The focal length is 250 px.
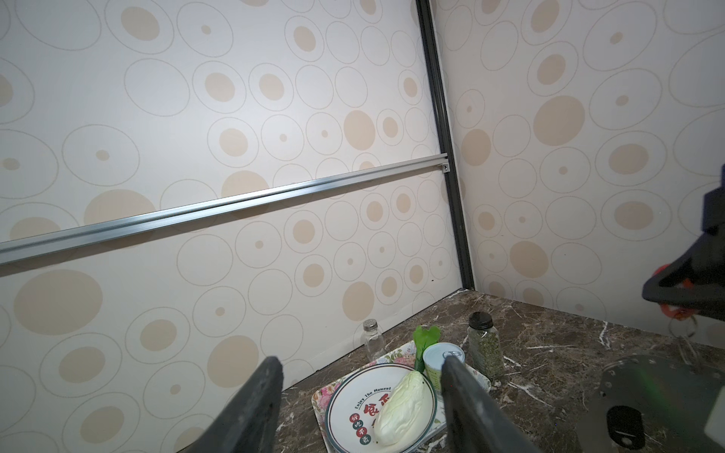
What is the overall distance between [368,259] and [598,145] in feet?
1.950

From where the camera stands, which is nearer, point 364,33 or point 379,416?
point 379,416

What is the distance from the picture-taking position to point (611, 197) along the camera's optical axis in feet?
1.826

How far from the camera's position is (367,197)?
29.36 inches

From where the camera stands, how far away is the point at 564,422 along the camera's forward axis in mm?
370

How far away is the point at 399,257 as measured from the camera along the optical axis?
80.4cm

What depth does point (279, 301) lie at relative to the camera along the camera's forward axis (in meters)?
0.623

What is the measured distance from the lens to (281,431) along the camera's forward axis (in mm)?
474

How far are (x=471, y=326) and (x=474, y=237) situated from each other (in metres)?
0.461

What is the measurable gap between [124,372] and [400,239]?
0.700 m

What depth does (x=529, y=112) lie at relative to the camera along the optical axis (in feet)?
2.144

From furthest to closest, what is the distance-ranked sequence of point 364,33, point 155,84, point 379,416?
1. point 364,33
2. point 155,84
3. point 379,416

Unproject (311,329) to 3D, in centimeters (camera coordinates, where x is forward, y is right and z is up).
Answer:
(66.0, -12.5, -25.3)

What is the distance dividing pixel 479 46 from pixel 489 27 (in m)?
0.044

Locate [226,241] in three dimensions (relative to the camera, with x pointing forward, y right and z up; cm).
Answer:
(56.6, -29.8, -3.2)

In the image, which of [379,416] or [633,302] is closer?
[379,416]

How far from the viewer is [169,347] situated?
0.513m
